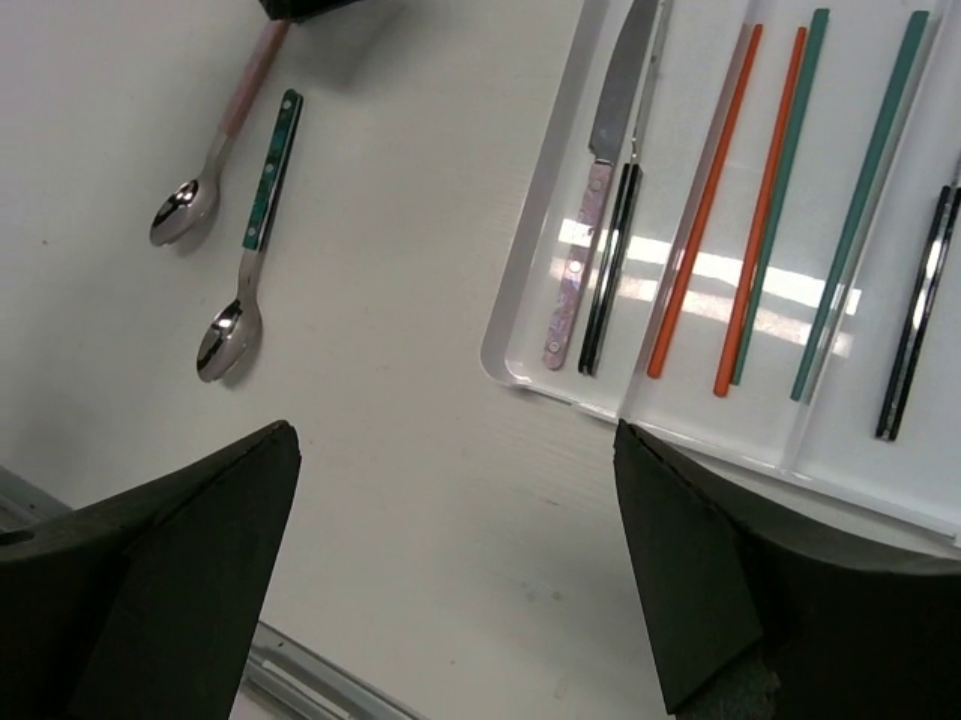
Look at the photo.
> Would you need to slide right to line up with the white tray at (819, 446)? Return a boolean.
true
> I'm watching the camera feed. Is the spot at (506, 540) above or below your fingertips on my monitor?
In the camera image, the spot at (506, 540) is below the fingertips.
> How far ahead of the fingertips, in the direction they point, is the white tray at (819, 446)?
Approx. 6.9 centimeters.
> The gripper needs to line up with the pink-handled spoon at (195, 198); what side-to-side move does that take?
Best guess: 20.4 centimeters to the left.
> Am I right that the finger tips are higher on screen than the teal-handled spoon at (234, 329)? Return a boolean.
False.
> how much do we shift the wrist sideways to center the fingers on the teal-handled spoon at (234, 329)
About 16.6 centimeters to the left, I think.
